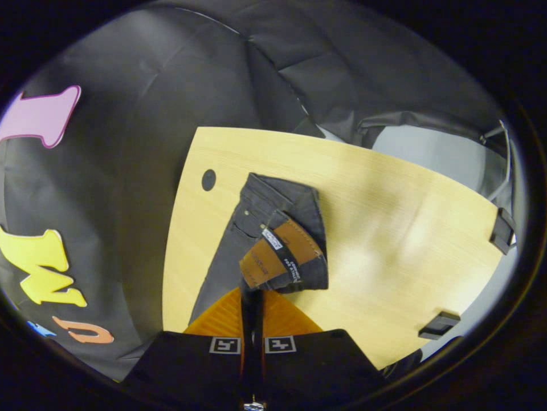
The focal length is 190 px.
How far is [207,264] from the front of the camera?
39.5 cm

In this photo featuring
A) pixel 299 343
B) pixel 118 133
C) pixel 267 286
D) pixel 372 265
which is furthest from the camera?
pixel 118 133

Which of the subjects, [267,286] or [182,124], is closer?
[267,286]

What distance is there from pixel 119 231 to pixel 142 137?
0.288 m

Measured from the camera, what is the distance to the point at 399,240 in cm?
20.2

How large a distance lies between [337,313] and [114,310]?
724 millimetres

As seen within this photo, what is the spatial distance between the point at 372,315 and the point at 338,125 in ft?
2.940

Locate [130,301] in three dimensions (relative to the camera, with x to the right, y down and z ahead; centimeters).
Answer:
(-50.8, 39.9, 42.6)

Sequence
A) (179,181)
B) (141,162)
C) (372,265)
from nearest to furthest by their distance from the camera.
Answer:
(372,265)
(141,162)
(179,181)

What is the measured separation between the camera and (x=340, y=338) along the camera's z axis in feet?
0.186

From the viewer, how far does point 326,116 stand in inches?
30.09

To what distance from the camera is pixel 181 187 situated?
482 mm

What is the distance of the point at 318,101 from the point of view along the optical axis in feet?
2.169

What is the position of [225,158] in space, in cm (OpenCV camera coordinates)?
(-10.5, -11.8, 38.6)

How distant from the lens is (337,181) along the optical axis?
0.844 feet

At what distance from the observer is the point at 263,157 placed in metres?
0.330

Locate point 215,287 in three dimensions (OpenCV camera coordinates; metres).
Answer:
(-0.127, 0.212, 0.361)

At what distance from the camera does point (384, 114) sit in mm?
690

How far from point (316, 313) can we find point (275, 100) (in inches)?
27.77

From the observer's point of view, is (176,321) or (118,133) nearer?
(118,133)

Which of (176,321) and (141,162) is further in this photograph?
(176,321)

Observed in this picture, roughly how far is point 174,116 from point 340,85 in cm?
63.0

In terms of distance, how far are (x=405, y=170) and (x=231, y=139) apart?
1.148 feet
